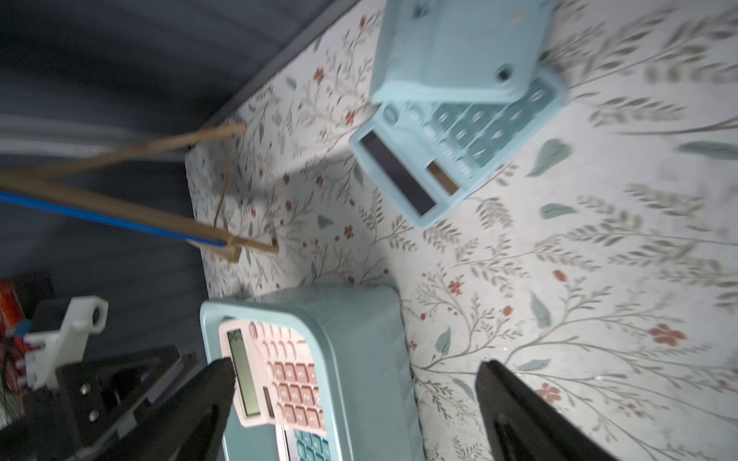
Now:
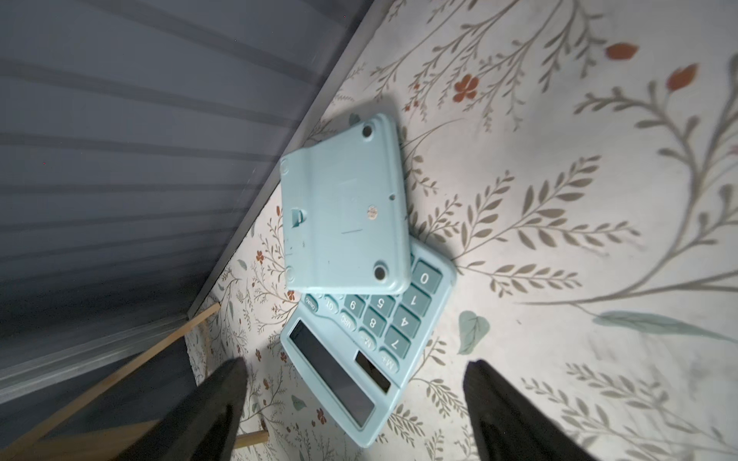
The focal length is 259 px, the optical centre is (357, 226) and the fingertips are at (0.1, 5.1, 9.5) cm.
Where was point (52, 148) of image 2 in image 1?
out of view
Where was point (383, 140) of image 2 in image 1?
out of view
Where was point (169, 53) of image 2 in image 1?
out of view
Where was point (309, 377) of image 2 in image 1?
[376, 175]
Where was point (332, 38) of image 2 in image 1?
out of view
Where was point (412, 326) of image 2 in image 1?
[503, 139]
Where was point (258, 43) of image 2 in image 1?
out of view
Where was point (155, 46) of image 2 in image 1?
out of view
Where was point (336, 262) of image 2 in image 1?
[455, 60]
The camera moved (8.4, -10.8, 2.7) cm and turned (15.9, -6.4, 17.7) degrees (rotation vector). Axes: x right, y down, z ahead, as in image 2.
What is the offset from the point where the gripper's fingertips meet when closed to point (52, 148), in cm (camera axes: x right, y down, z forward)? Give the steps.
Same point in image 1: out of view, so can't triangulate
Estimated depth: about 18.4 cm
Right of the camera: about -21.7 cm
Down from the camera: about -5.2 cm
Offset = (right, down, depth) - fingertips = (-21.7, -5.2, 18.4) - (0.1, 5.1, 9.5) = (-21.8, -10.3, 8.9) cm
If I closed now, would that point be between the fingertips? no
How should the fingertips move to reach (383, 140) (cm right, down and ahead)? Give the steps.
Same point in image 1: out of view, so can't triangulate
Estimated depth: about 18.2 cm
Right of the camera: about 1.8 cm
Down from the camera: about -5.6 cm
Offset = (right, down, depth) - fingertips = (1.8, -5.6, 18.2) - (0.1, 5.1, 9.5) = (1.7, -10.7, 8.7) cm
If I closed now, would that point be between the fingertips? no
